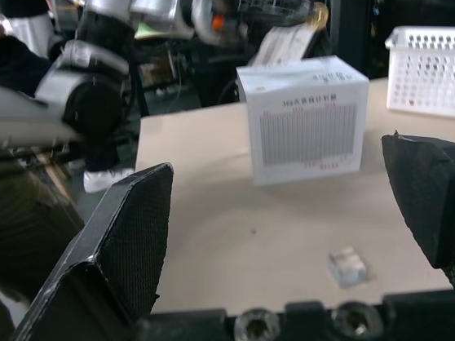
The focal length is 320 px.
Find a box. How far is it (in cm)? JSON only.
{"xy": [307, 104], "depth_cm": 41.5}
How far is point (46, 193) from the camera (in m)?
0.681
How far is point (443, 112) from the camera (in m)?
0.581
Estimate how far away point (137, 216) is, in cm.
7.4
